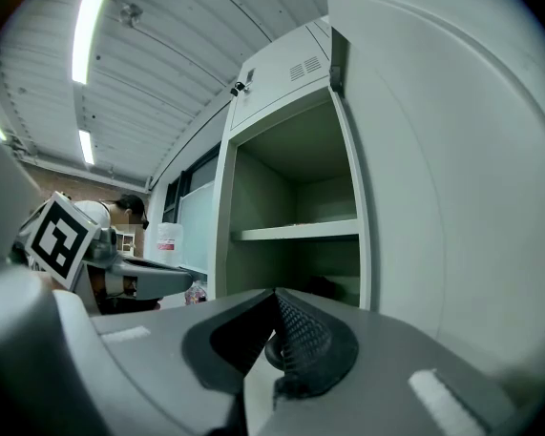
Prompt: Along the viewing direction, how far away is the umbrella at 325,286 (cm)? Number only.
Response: 46.2

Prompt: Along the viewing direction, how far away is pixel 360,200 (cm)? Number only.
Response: 12.7

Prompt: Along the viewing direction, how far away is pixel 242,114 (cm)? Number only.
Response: 29.4

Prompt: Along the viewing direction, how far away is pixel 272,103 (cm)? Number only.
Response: 23.7

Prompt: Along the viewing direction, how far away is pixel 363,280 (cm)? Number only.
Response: 11.4

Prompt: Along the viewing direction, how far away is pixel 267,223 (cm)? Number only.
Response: 43.5

